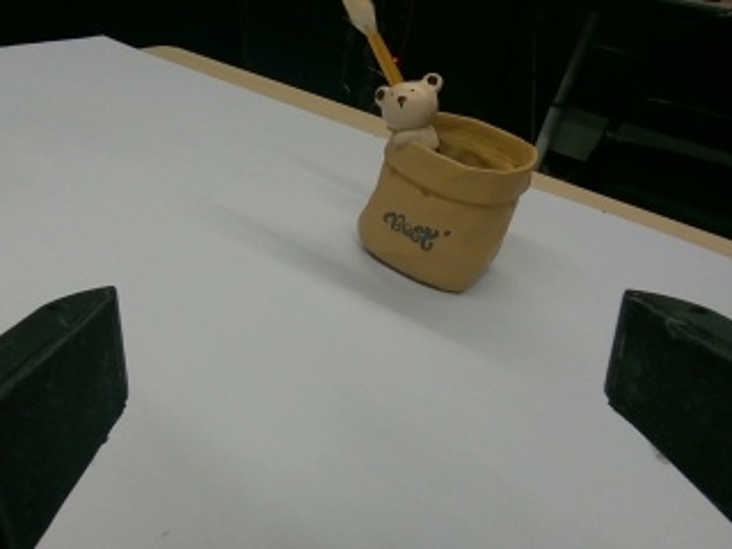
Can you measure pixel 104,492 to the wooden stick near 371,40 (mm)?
242
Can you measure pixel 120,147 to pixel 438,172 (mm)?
255
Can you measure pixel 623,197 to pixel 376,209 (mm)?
892
